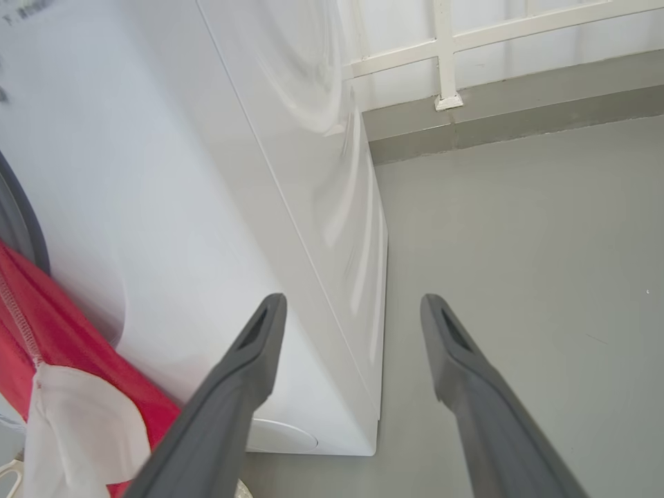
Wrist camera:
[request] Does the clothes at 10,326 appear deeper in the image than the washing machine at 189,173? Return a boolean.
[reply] true
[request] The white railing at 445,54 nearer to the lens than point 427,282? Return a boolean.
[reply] false
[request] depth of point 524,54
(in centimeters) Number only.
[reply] 87.2
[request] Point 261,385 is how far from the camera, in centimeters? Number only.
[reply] 8.0
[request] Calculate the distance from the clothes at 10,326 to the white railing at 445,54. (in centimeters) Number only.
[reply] 91.9
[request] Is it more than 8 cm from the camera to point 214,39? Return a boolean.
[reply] true
